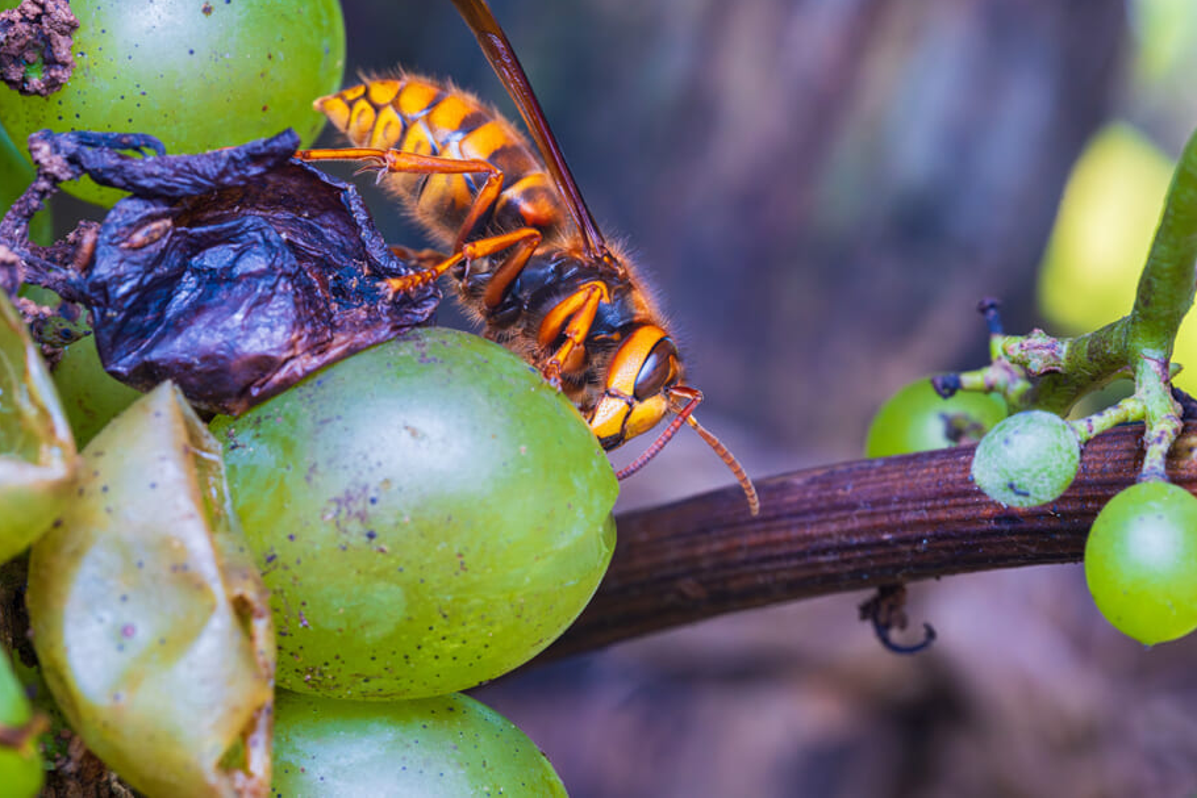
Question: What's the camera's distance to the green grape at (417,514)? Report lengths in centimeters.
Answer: 9.3 cm.

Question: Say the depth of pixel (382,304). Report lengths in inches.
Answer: 3.9 in.

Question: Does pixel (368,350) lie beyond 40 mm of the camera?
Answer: Yep.

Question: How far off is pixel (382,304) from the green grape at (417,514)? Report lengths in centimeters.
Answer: 1.4 cm.

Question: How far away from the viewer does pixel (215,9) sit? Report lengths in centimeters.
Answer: 10.5 cm.

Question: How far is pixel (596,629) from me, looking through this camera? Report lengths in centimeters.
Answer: 13.0 cm.

